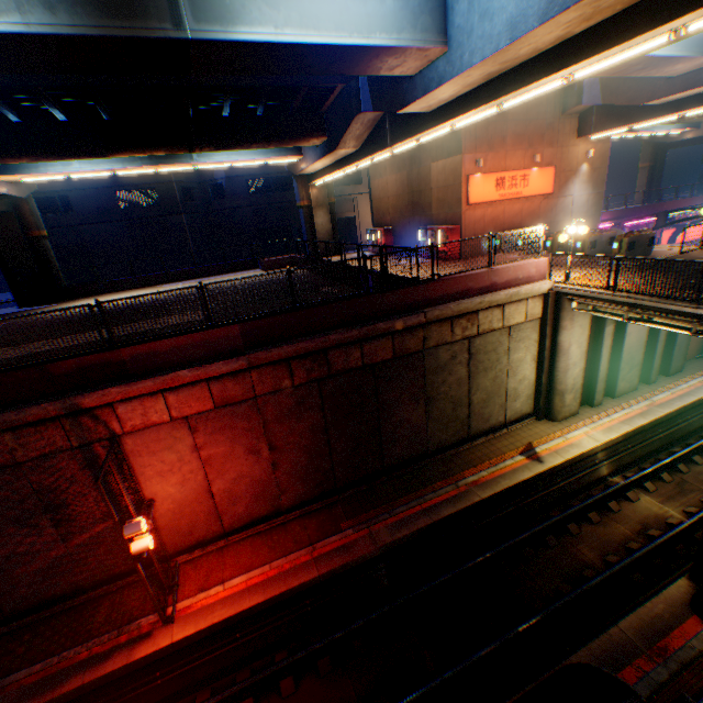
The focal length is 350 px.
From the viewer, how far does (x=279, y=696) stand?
8781 mm

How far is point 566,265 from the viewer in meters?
13.5

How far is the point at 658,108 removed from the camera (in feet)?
60.1

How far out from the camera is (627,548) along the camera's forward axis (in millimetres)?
11234

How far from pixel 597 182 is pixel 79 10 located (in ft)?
93.9

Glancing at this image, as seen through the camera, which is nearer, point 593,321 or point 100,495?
point 100,495

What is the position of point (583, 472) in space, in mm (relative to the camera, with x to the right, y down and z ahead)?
(9165, 4789, 13867)

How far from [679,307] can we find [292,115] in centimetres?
1944

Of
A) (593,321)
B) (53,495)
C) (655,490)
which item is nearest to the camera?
(53,495)

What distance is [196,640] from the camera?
31.1 feet

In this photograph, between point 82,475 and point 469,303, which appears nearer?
point 82,475

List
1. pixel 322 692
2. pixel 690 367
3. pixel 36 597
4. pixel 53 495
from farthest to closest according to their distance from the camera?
1. pixel 690 367
2. pixel 36 597
3. pixel 53 495
4. pixel 322 692

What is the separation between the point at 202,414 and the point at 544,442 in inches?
520

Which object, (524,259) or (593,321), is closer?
(524,259)

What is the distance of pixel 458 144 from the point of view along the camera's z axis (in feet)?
65.0

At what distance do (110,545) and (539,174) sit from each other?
27934 mm

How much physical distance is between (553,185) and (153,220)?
35839mm

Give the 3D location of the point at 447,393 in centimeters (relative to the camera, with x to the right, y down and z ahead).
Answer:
(378, 166, 1384)

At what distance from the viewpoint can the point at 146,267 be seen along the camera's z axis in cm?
3678

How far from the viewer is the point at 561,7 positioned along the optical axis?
7.29 meters

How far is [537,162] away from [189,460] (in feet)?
80.4

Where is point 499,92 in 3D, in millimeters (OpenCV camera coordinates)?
(4538, -7946, 10797)

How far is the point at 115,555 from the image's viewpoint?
34.9 ft
